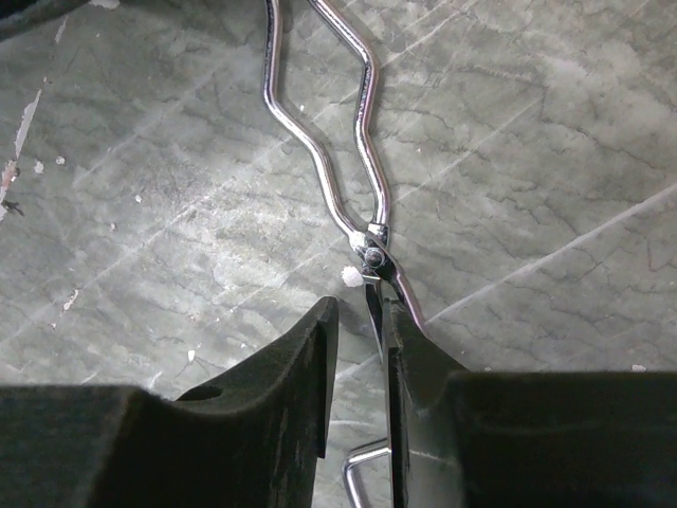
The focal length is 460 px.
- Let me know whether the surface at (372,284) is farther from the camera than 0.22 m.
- No.
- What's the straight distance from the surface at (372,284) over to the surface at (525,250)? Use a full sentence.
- The surface at (372,284) and the surface at (525,250) sit about 0.049 m from each other.
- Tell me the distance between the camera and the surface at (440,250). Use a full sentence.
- The surface at (440,250) appears at a camera distance of 0.143 m.
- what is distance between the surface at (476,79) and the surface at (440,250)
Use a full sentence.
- Going straight from the surface at (476,79) to the surface at (440,250) covers 0.051 m.
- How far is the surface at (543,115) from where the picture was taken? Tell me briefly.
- The surface at (543,115) is at a depth of 0.125 m.
